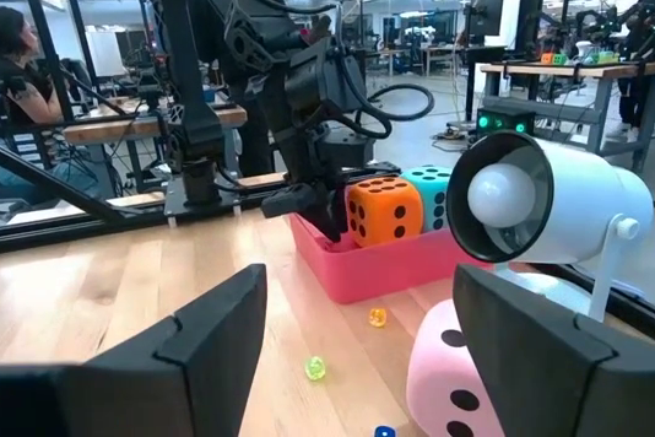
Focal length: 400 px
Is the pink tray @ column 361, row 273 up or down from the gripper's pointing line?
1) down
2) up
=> 1
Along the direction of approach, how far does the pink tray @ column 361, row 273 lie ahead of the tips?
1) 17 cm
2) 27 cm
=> 2
